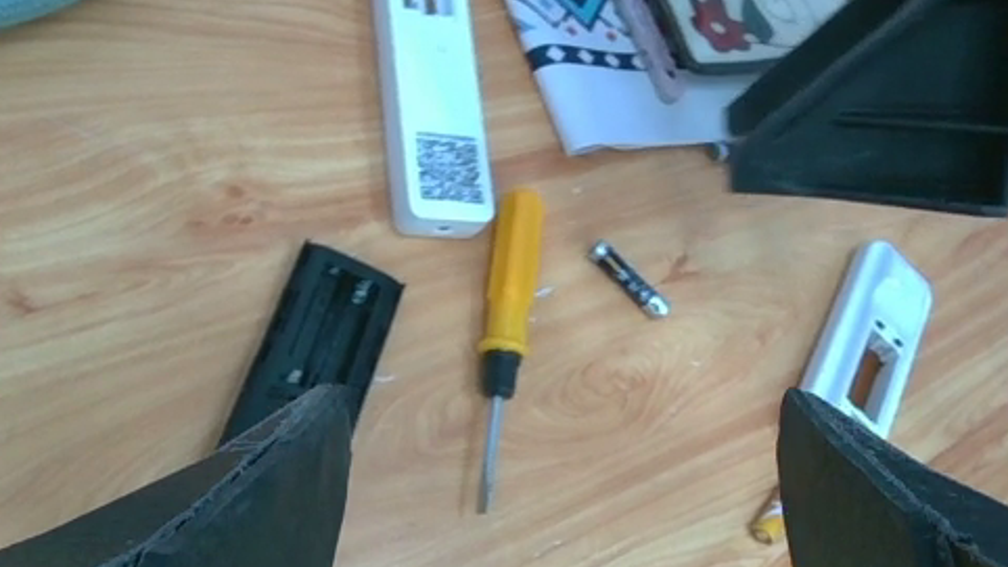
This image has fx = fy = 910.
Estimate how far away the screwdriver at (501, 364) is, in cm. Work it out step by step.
Real size ~ 12.7 cm
Edges: (482, 511), (524, 189)
Size in pixels = sqrt((524 - 482)**2 + (511 - 189)**2) = 325 px
Depth = focal length * real size / size in pixels = 910 * 12.7 / 325 = 35.6 cm
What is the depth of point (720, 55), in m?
0.444
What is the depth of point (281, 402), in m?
0.294
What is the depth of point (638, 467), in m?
0.371
